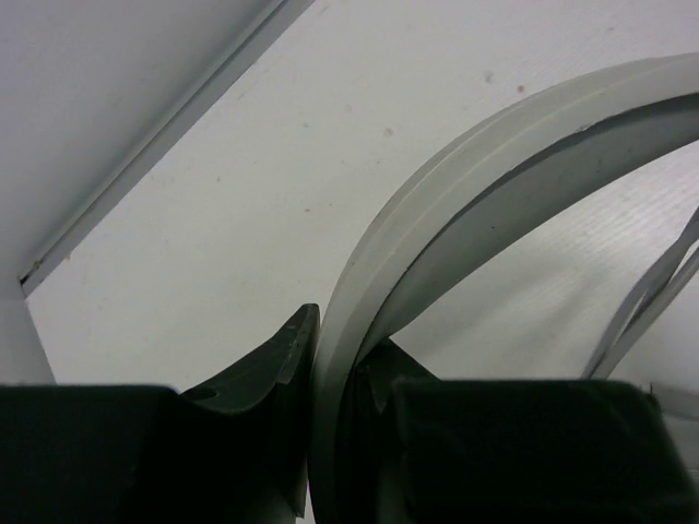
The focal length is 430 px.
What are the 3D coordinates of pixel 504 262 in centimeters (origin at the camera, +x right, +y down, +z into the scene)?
(11.3, -0.4, 31.7)

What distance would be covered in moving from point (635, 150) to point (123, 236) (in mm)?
490

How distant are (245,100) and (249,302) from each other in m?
0.202

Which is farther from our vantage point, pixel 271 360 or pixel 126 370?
pixel 126 370

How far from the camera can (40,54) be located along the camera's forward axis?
38.8 cm

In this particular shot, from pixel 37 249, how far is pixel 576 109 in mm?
646

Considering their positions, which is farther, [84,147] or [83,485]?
[84,147]

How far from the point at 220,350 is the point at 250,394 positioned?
355 mm

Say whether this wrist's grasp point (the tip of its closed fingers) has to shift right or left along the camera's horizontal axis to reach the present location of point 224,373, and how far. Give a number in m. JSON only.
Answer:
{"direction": "left", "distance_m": 0.021}

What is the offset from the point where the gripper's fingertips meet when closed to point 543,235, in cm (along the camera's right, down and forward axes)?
(14.5, -4.0, 16.0)

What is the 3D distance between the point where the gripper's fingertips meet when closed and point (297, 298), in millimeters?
235

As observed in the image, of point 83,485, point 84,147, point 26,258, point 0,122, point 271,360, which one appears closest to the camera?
point 83,485

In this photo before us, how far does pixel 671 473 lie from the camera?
30 millimetres

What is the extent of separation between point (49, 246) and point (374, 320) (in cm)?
59.5

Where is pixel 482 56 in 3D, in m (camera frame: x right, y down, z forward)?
(0.104, -0.170, 0.339)

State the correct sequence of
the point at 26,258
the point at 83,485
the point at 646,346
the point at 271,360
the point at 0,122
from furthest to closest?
the point at 26,258 → the point at 0,122 → the point at 646,346 → the point at 271,360 → the point at 83,485

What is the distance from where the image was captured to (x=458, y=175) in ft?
0.273

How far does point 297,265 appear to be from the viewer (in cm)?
38.4

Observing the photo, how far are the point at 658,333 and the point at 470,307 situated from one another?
121 millimetres

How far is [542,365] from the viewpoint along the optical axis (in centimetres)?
30.1

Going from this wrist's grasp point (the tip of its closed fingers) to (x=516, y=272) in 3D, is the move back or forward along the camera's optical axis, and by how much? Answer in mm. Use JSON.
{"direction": "forward", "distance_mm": 164}

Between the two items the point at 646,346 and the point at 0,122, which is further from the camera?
the point at 0,122

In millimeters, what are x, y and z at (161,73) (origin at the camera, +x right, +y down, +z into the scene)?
(-209, -212, 462)

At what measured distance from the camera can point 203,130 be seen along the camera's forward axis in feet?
1.449

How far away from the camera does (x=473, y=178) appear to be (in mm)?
82

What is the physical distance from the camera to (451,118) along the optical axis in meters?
0.343

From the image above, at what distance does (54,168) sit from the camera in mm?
481
